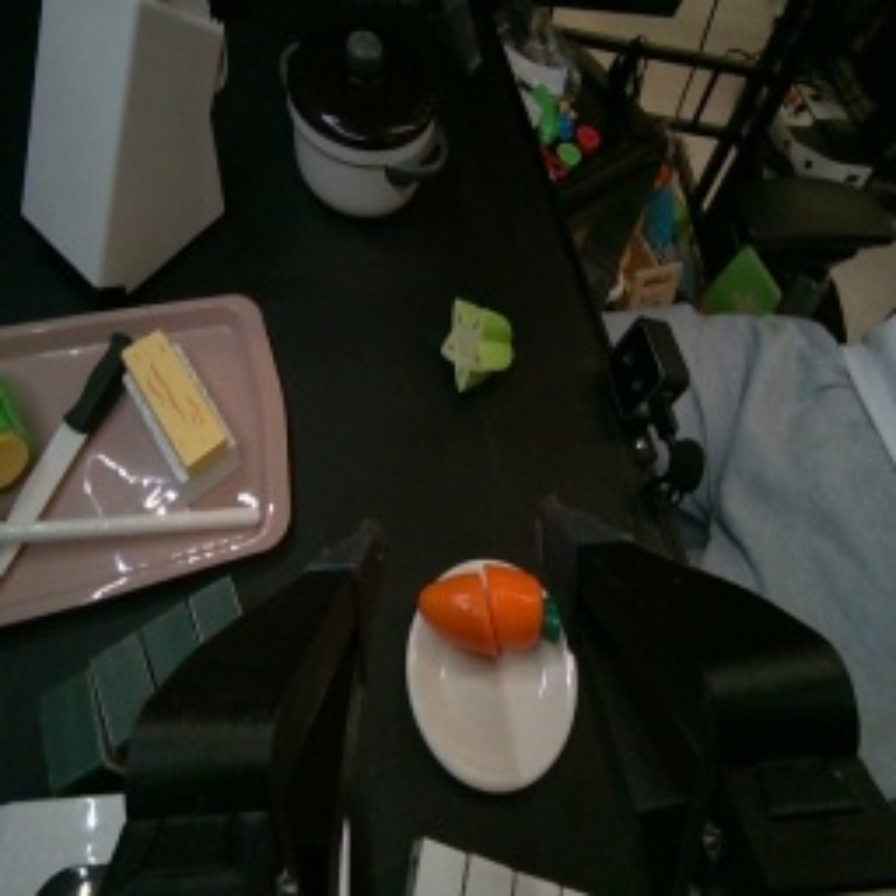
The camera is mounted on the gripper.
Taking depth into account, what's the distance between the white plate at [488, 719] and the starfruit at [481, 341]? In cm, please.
Roughly 15.3cm.
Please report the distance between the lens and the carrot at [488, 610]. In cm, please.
Roughly 24.6cm from the viewpoint.
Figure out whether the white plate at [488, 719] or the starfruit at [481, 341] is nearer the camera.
The white plate is in front.
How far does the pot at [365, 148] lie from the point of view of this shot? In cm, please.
The camera is 32.5cm from the pot at [365, 148].
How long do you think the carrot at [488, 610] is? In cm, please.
It's 5.6cm long.
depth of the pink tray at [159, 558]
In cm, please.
About 25.3cm from the camera.
